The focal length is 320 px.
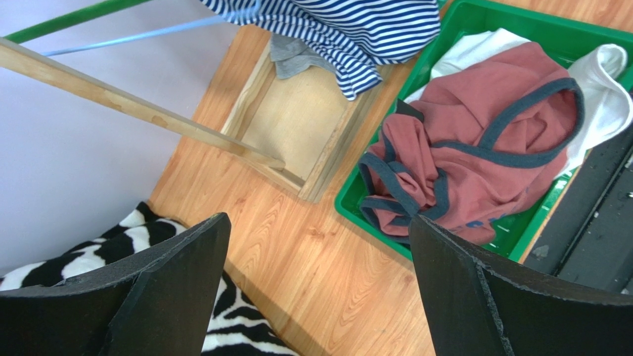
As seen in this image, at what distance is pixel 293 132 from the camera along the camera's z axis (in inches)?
24.34

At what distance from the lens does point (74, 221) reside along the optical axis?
25.23 inches

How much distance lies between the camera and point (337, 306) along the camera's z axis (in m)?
0.53

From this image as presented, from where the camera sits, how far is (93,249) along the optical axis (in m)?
0.56

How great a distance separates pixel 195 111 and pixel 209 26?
0.19 m

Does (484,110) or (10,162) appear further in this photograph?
(10,162)

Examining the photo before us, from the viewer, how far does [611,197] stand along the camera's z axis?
0.41m

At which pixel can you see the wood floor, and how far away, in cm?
(312, 275), 55.7 cm

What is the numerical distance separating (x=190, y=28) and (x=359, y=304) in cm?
62.1

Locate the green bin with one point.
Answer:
(483, 15)

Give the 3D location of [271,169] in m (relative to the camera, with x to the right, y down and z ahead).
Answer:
(-0.088, -0.021, 0.572)

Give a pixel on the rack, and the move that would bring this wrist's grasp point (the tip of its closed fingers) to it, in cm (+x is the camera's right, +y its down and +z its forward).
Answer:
[297,126], offset (-4.4, -12.4, 46.7)

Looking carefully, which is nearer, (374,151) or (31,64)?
(31,64)

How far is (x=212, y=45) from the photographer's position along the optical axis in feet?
2.32

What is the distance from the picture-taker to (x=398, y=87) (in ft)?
1.80

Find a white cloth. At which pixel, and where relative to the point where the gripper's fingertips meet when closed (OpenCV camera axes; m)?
(606, 81), offset (0.324, -0.132, 0.211)

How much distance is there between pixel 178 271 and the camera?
9.6 cm

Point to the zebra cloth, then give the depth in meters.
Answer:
(134, 241), 0.581 meters

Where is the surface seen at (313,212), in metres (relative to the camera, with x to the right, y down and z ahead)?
(-0.014, 0.056, 0.577)

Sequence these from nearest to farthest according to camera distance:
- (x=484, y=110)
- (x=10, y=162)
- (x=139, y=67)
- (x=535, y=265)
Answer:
(x=484, y=110) → (x=535, y=265) → (x=10, y=162) → (x=139, y=67)

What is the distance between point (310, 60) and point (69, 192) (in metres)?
0.53

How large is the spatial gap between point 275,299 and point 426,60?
47.3 centimetres
